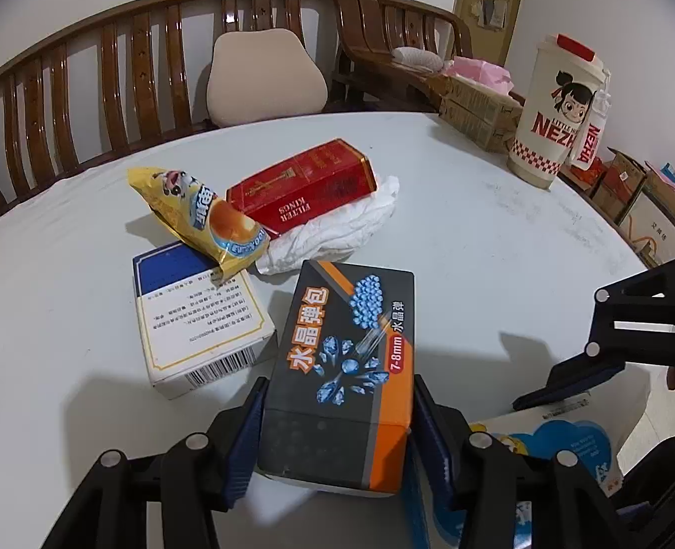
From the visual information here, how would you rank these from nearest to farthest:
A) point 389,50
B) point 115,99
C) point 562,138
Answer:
point 562,138 → point 115,99 → point 389,50

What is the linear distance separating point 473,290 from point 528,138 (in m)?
0.240

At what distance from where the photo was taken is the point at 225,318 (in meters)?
0.129

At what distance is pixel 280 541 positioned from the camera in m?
0.083

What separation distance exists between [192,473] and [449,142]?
1.366ft

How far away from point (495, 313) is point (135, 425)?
0.207 m

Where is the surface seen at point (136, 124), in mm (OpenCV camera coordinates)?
(-711, -560, 826)

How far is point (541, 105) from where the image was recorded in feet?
0.806

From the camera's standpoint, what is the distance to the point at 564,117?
0.762 feet

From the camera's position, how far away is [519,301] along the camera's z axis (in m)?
0.180

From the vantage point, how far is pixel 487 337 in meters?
0.158

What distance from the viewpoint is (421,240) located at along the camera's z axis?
8.23 inches

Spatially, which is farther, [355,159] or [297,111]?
[297,111]

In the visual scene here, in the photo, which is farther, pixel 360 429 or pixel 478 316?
pixel 478 316

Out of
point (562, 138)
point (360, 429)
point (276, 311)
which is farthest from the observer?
point (562, 138)

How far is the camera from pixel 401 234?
21.1cm

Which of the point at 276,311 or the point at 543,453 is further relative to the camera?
the point at 276,311

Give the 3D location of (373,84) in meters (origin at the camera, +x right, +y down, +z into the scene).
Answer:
(0.127, -0.682, 0.938)

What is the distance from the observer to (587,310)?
0.182 m

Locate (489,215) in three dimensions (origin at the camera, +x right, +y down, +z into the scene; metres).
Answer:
(0.134, -0.055, 0.246)

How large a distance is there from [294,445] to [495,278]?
0.170 metres

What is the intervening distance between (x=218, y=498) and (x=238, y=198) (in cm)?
16.1

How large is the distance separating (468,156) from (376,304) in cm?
30.4
